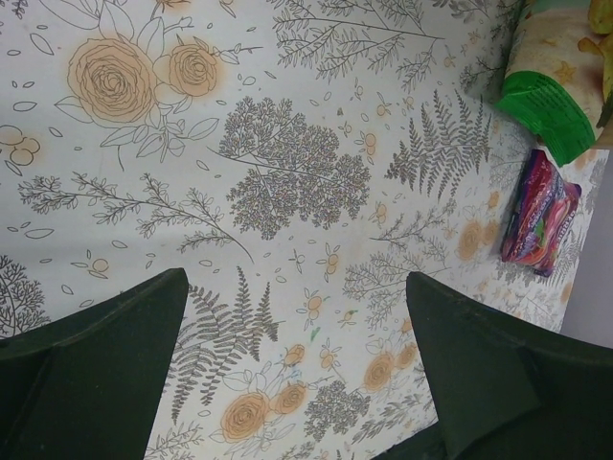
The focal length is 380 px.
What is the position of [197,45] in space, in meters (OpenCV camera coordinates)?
(-0.054, -0.100, 0.198)

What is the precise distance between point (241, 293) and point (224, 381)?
6.5 cm

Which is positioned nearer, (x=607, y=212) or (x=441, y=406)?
(x=441, y=406)

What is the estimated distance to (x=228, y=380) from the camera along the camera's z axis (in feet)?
0.860

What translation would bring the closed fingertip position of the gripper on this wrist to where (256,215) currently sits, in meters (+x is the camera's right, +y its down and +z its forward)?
(-0.026, -0.030, 0.094)

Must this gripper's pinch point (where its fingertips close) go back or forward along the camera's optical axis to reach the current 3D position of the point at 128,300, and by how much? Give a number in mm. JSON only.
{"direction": "back", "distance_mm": 44}

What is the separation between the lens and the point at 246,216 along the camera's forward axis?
24.0 cm

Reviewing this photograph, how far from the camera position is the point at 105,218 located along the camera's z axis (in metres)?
0.192

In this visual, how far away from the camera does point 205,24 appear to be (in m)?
0.198

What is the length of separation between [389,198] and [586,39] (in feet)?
0.694

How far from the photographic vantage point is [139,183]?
198 millimetres

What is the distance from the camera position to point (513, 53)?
33.7 cm

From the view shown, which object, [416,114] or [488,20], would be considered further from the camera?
[488,20]

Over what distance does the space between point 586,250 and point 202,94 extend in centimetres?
73.5

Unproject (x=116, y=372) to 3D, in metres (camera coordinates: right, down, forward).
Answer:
(-0.046, 0.035, 0.093)

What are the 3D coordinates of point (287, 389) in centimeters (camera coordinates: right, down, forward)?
(-0.9, 12.4, 29.9)

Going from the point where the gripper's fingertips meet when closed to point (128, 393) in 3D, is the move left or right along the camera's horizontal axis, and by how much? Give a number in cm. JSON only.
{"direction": "left", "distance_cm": 4.4}

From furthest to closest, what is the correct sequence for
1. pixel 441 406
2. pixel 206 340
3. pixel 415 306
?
pixel 206 340 → pixel 415 306 → pixel 441 406

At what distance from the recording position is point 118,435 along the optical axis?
3.72 inches

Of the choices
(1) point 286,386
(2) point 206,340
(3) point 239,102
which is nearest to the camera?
(3) point 239,102

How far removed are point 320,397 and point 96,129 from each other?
26.6 cm

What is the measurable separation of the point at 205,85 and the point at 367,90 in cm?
12.4

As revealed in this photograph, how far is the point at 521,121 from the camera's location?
1.164ft

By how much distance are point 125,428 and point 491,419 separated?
0.091 meters

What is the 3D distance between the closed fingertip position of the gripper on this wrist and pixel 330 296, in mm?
158

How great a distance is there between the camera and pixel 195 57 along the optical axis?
19.9cm
